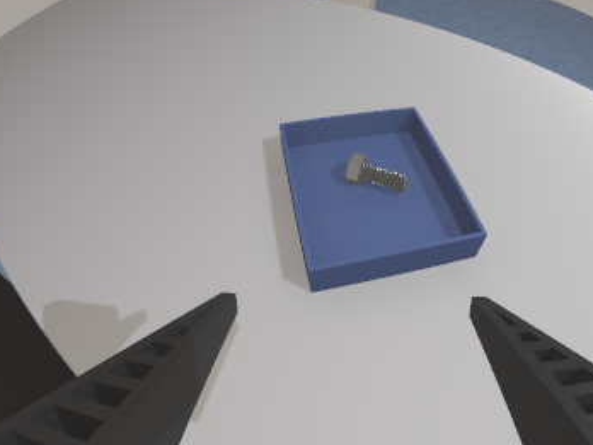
1. Is the distance from the camera to the spot at [174, 149] smaller than the distance from the camera to the bolt at [374, 174]? Return a boolean.
False
2. Based on this photo, what's the distance between the spot at [472, 121] and the spot at [174, 149] in centimeters? Leave out the unit.
34.2
3. Am I right that the spot at [264, 370] is closer to the camera than the spot at [396, 130], or not? Return a boolean.
True
4. At what distance from the camera does the spot at [493, 205] appear in centimeters? Leave out the unit.
32.2
5. If I'm looking through this camera, how far away is the spot at [149, 224] in centimeters? Leave out the unit.
34.4
6. please estimate depth for the spot at [287, 418]
(in centimeters) Leave out the unit.
23.1
7. Is the spot at [472, 121] more than 67 cm from where the picture was taken? Return a boolean.
False
